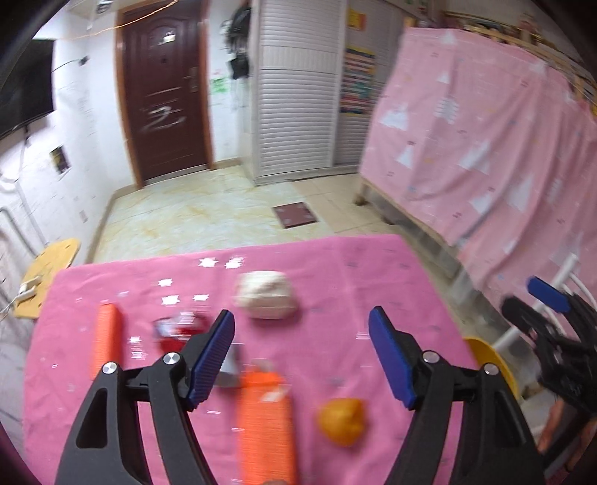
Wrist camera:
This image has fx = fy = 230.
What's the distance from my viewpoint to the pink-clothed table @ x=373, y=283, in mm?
Its depth is about 263 millimeters.
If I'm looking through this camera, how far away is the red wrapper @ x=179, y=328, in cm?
Around 17.0 centimeters.
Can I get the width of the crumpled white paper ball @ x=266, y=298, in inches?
About 2.4 inches across.
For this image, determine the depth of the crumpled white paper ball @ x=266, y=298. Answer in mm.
I'd estimate 208 millimeters.
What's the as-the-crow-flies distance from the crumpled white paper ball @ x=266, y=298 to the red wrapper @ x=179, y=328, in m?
Looks like 0.085 meters.
